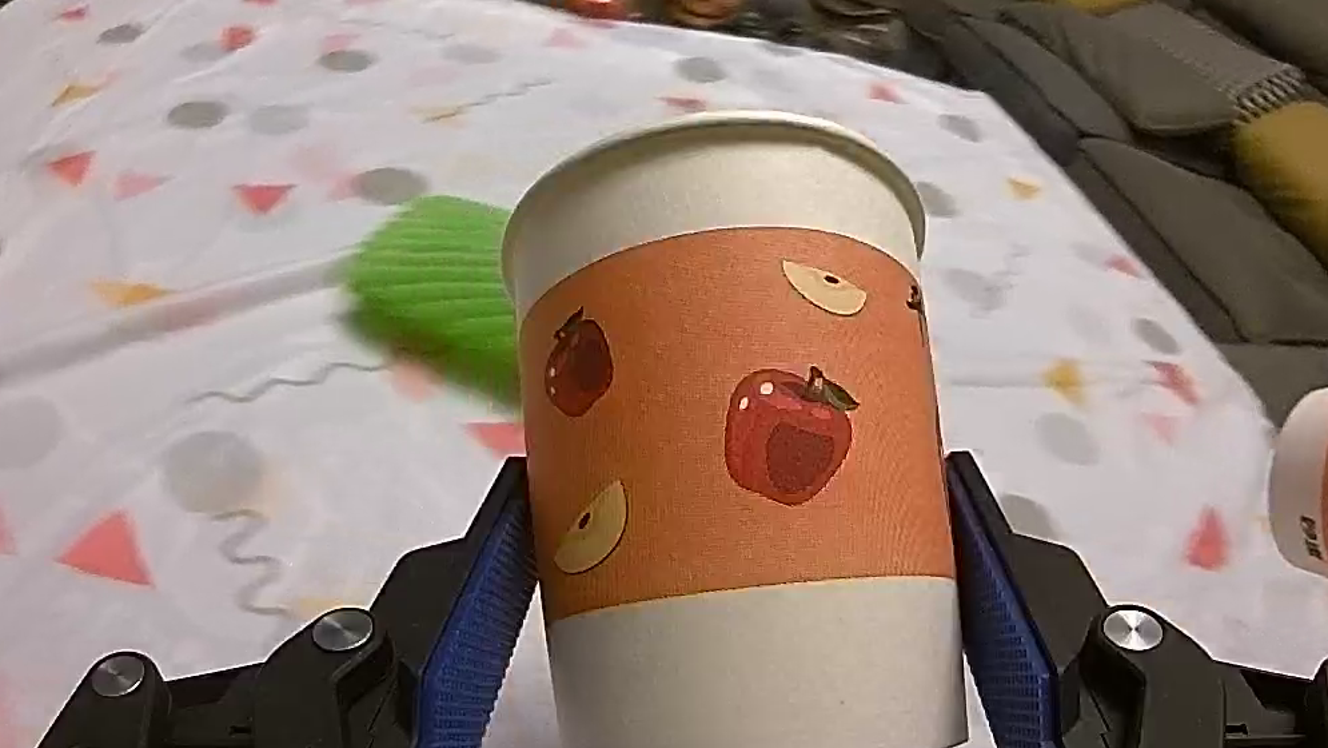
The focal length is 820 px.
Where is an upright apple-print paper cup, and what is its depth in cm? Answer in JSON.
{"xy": [737, 440], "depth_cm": 8.8}
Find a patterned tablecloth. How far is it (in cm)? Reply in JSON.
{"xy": [83, 253], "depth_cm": 24.2}
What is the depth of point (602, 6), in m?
1.118
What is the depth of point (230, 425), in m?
0.213
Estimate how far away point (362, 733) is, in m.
0.063
